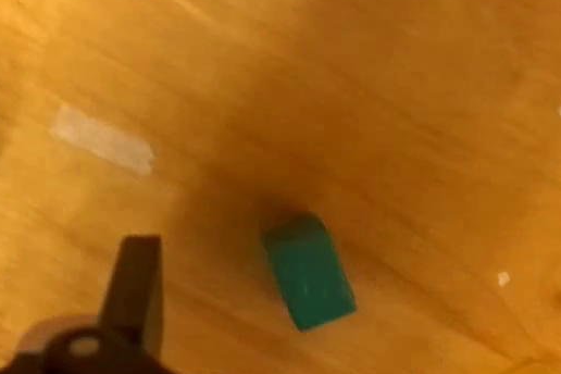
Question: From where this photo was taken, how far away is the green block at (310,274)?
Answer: ~274 millimetres.

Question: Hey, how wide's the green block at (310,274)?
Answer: ~24 millimetres.

